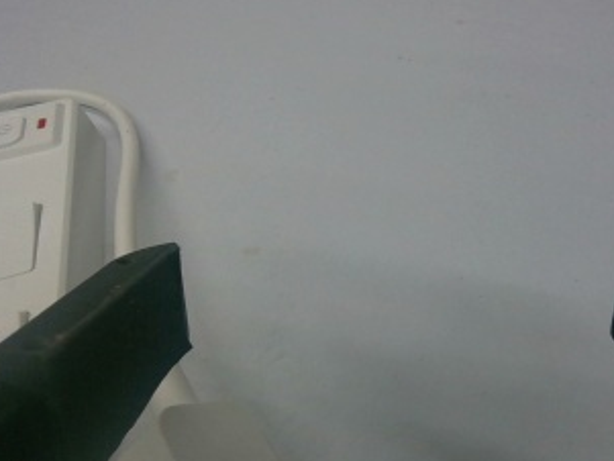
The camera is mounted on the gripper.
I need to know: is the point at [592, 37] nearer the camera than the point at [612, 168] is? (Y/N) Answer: N
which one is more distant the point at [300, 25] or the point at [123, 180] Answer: the point at [300, 25]
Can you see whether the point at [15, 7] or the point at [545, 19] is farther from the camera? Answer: the point at [15, 7]
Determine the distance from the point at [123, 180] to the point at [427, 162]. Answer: 126 mm
